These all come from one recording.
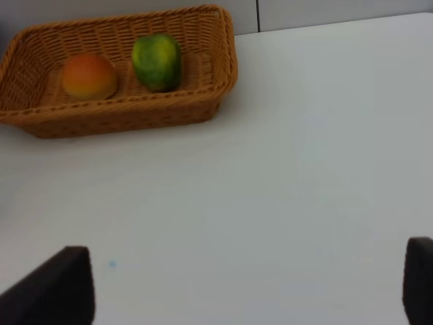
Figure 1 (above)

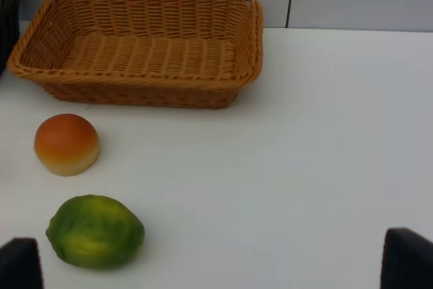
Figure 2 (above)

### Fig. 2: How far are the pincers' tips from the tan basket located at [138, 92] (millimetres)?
roughly 421 millimeters

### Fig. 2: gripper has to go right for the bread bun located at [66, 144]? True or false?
false

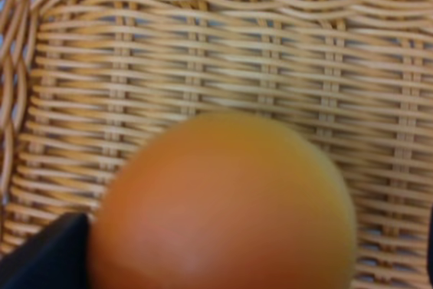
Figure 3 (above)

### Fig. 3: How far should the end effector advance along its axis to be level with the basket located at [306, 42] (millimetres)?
roughly 70 millimeters

